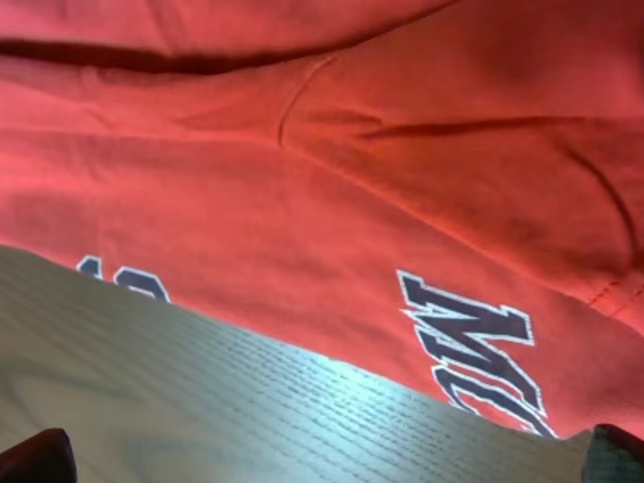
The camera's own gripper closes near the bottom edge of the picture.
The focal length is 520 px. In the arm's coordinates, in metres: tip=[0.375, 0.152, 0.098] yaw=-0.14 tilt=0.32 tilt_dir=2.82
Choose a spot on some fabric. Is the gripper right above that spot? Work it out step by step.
Fabric: at (491, 192)
Where the gripper would land: (408, 291)
Offset right in the picture ≈ 0.022 m
Offset up in the picture ≈ 0.036 m
Picture right, in the arm's axes = (cos(yaw), sin(yaw)) = (cos(-0.14), sin(-0.14)) = (0.990, -0.140)
Picture up, in the arm's axes = (-sin(yaw), cos(yaw)) = (0.140, 0.990)
Move = offset right · picture right + offset up · picture up = 0.022 · (0.990, -0.140) + 0.036 · (0.140, 0.990) = (0.027, 0.033) m
Target = tip + move = (0.375, 0.152) + (0.027, 0.033) = (0.402, 0.185) m
Distance to move = √(0.027² + 0.033²) = 0.043 m
Lined up (within 0.02 m)? 0.043 ≥ 0.02, so no
